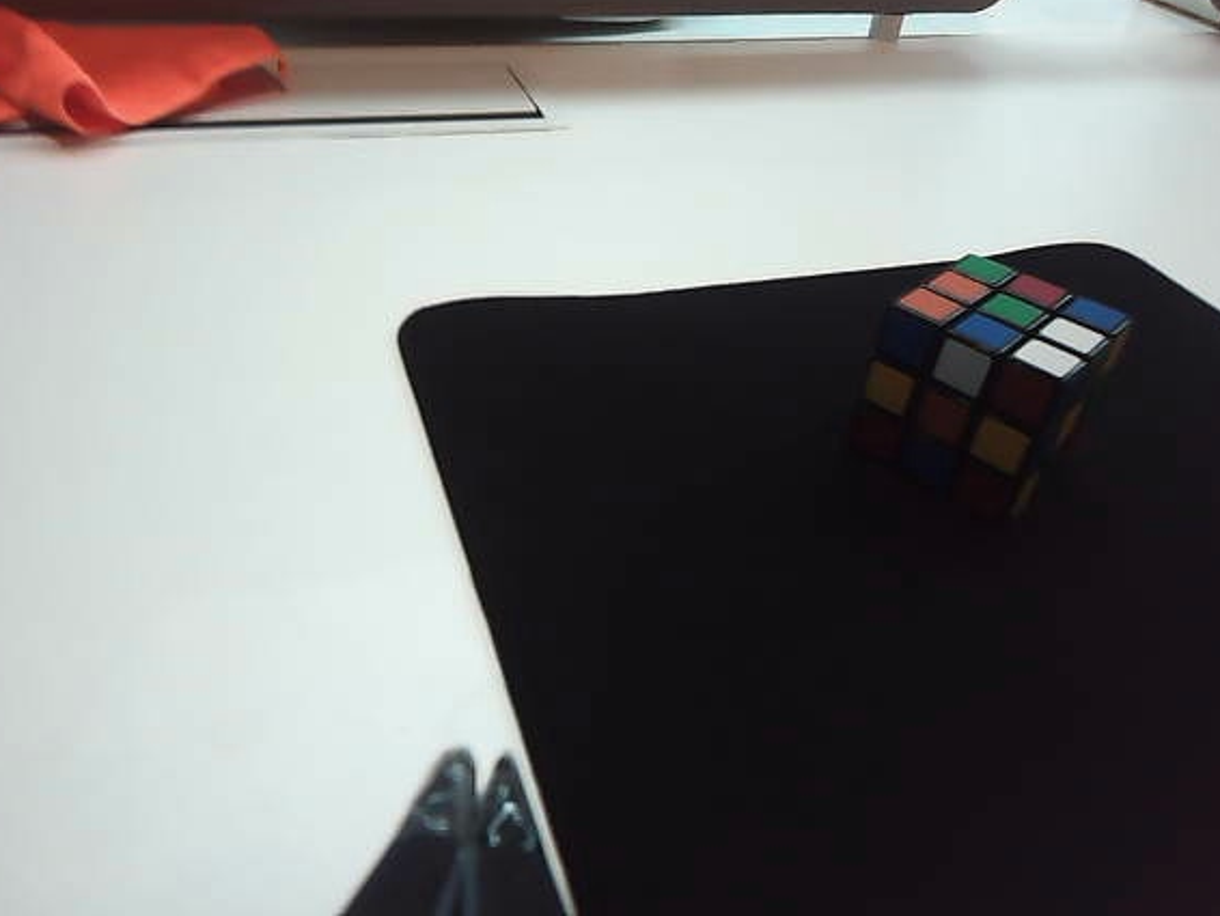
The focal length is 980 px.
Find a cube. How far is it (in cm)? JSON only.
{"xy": [990, 365], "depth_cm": 29.5}
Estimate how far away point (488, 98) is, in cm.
60.8
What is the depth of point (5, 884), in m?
0.208
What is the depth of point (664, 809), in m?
0.231
